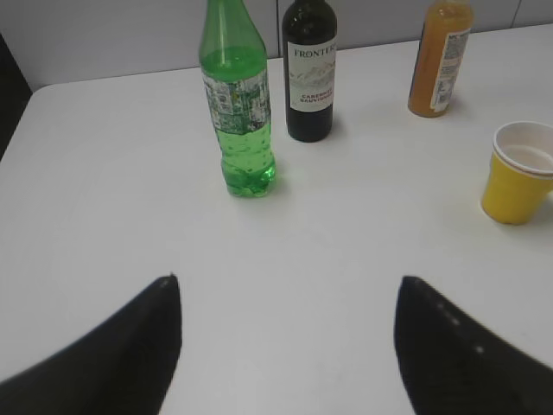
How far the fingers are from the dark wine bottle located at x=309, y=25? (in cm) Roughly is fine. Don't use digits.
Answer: thirty-eight centimetres
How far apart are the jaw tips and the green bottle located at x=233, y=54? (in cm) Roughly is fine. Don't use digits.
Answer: twenty-nine centimetres
